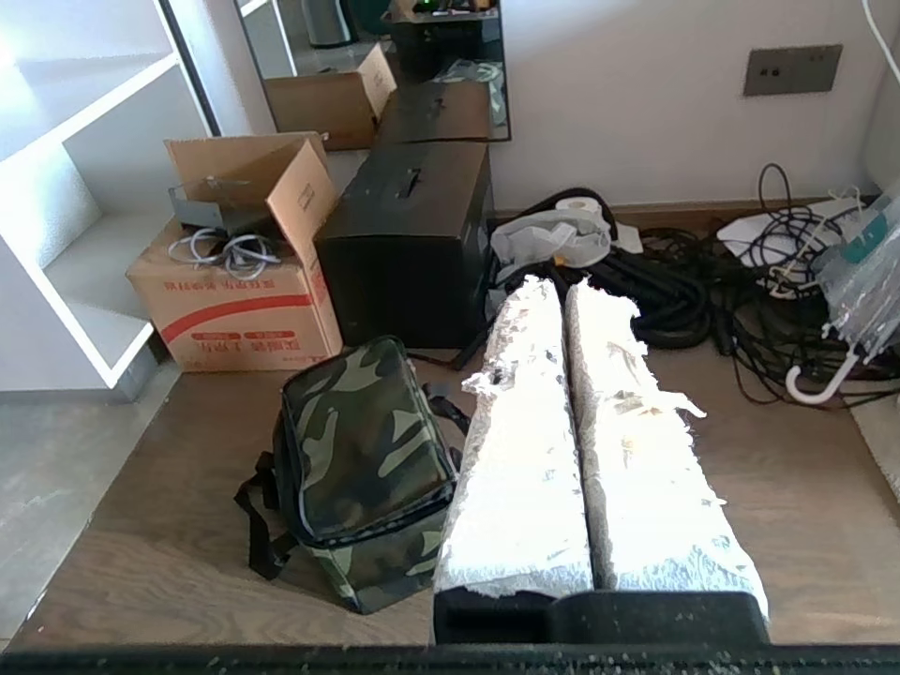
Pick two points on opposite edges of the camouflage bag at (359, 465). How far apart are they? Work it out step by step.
Real size ≈ 32.6 cm
Edge pixels: (322, 569), (402, 346)
Size in the image = √((402 - 322)² + (569 - 346)²) = 237 px
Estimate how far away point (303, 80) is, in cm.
124.5
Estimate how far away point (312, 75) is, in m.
1.241
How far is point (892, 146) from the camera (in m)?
1.170
